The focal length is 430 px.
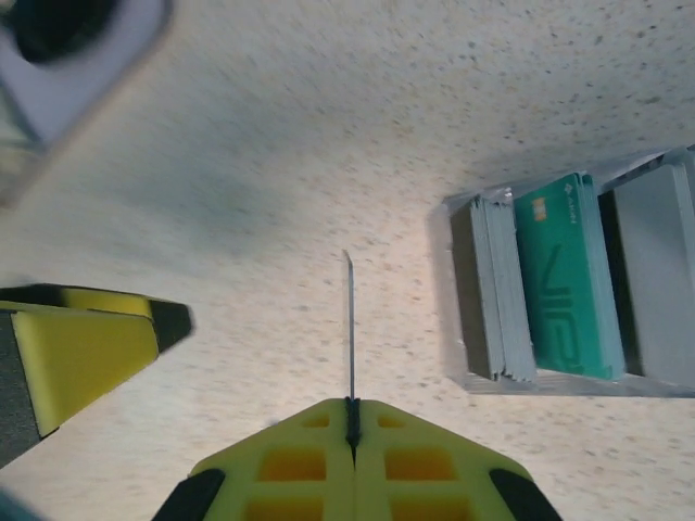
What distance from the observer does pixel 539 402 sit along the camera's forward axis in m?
0.24

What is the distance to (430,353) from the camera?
0.27 meters

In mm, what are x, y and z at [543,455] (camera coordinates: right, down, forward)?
(111, 109, 241)

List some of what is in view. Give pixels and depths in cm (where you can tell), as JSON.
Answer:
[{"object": "clear slotted box", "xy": [565, 382]}, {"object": "teal-green card", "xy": [567, 277], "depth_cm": 19.2}, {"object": "edge-on card", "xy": [350, 327], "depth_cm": 28.9}]

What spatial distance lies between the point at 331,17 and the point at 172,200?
19.1cm

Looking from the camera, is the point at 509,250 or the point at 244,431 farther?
the point at 244,431

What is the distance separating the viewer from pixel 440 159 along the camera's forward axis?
0.27 metres

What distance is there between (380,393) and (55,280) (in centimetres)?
33.5

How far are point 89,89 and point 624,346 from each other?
0.46 meters

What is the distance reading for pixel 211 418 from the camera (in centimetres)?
32.7

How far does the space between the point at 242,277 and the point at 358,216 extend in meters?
0.10

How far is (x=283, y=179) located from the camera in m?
0.32

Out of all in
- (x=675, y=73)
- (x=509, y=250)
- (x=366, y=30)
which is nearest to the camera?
(x=509, y=250)

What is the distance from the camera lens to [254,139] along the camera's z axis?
328mm

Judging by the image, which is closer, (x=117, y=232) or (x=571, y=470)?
(x=571, y=470)

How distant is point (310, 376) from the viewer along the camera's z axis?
0.30 metres

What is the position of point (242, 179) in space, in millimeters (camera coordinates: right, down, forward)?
(-82, -66, 329)

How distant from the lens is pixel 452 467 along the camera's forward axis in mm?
65
